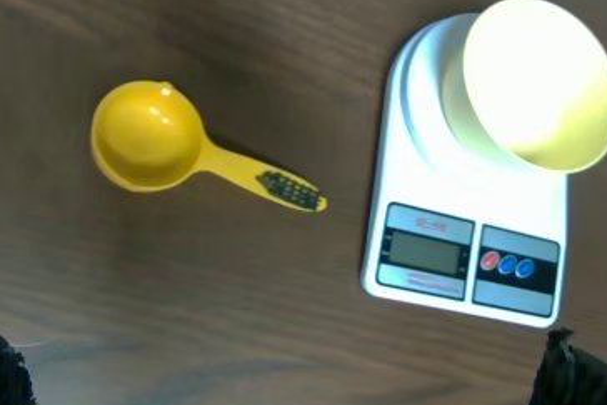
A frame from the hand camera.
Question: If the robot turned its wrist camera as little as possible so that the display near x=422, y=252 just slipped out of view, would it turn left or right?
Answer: left

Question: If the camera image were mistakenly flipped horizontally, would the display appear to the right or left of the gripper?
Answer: left

